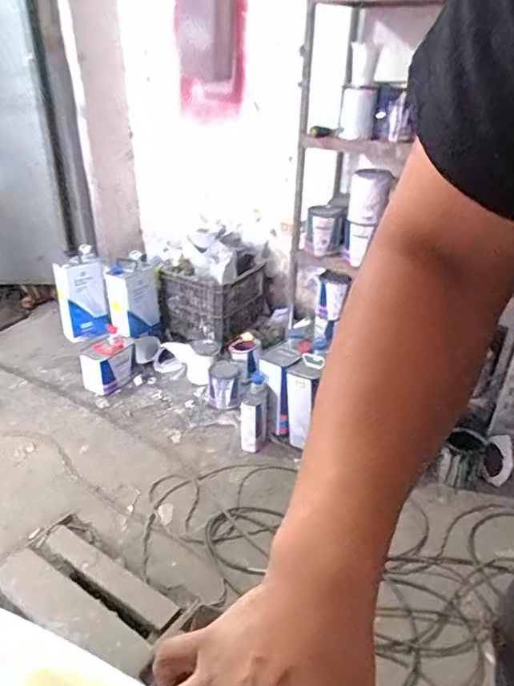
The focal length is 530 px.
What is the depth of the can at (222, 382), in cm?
177.0
